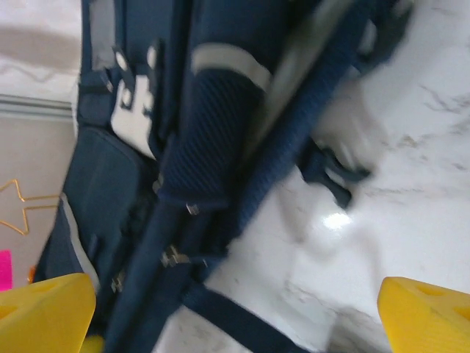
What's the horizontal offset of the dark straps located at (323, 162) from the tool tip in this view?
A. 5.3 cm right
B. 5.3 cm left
A
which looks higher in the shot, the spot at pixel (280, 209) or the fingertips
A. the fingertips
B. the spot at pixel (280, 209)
B
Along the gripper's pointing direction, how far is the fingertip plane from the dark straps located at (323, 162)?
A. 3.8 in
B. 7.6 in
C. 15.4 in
A
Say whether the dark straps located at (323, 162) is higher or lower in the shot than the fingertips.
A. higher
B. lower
A
